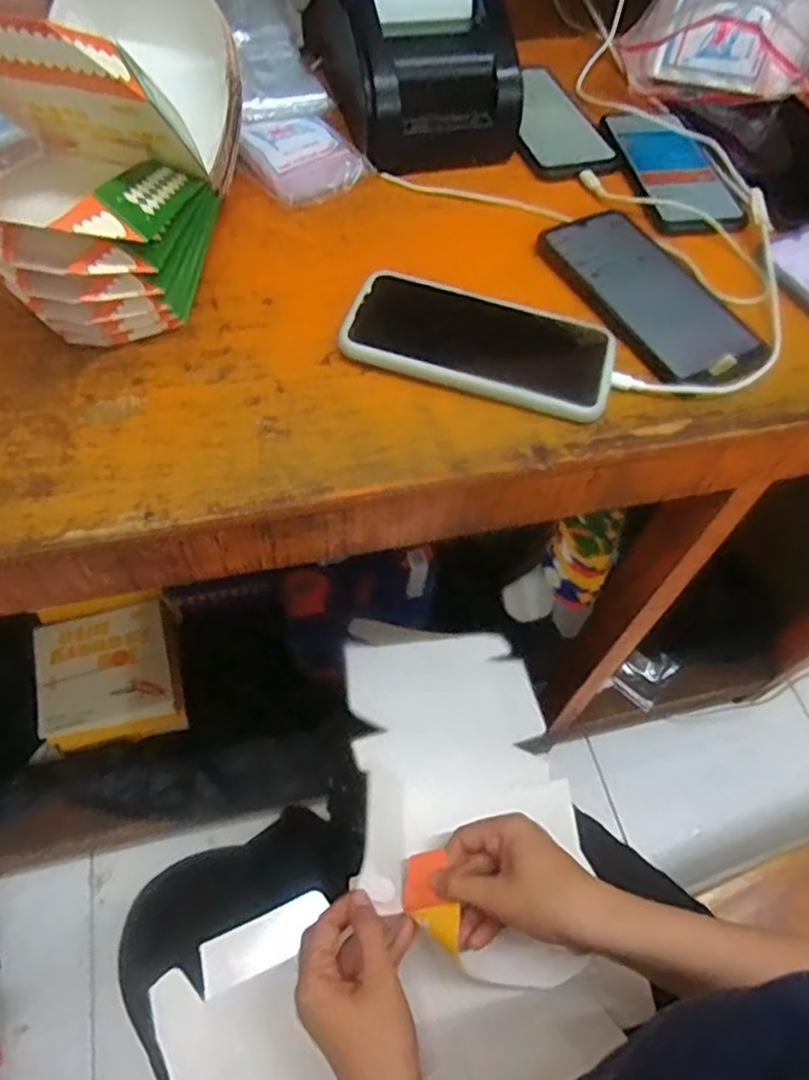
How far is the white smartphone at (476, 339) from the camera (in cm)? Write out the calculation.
Edges: (348, 310), (611, 382)
Real span across the line of sight ≈ 17.4 cm
Span in pixels = √((611 − 348)² + (382 − 310)²) = 273 px
Focal length ≈ 680 px
Distance from the camera = focal length × real span ÷ span in pixels = 680 × 17.4 ÷ 273 = 43.3 cm
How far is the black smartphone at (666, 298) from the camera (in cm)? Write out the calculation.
Edges: (567, 223), (732, 380)
Real span across the line of sight ≈ 15.7 cm
Span in pixels = √((732 − 567)² + (380 − 223)²) = 228 px
Distance from the camera = focal length × real span ÷ span in pixels = 680 × 15.7 ÷ 228 = 46.8 cm
